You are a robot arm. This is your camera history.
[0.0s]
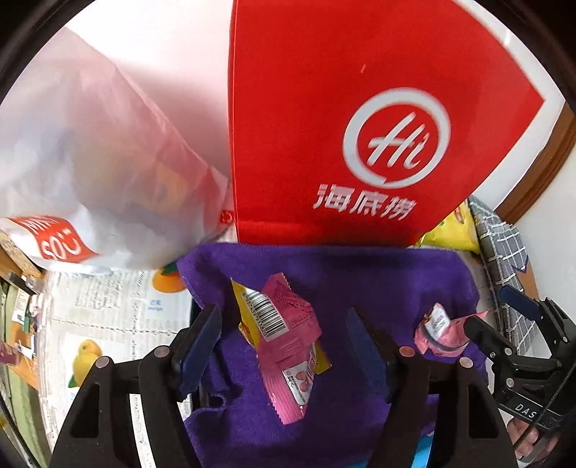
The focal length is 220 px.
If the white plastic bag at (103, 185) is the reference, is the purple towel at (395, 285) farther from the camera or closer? Farther.
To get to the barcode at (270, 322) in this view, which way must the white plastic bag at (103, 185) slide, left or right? Right.
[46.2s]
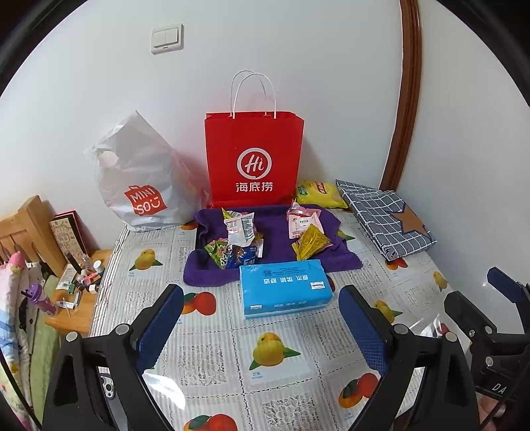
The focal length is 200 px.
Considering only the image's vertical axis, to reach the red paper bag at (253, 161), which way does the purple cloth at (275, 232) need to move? Up.
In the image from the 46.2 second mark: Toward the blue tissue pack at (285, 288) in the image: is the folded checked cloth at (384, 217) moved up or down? Down.
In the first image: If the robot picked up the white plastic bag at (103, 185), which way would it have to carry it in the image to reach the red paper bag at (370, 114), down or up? Up.
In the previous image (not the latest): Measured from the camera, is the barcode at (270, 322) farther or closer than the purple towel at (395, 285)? Closer.
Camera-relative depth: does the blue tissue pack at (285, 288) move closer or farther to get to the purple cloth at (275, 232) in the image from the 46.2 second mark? Farther.
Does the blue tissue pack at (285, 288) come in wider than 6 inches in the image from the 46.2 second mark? No.
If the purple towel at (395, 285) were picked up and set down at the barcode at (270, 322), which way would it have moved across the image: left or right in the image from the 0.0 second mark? Left.
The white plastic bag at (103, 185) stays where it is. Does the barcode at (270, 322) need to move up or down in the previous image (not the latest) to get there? Up.
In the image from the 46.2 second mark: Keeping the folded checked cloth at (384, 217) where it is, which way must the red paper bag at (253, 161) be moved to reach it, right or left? Right.
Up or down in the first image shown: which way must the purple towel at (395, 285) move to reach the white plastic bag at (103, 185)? Up.
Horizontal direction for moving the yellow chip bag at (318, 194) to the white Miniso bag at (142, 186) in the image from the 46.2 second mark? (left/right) Left.
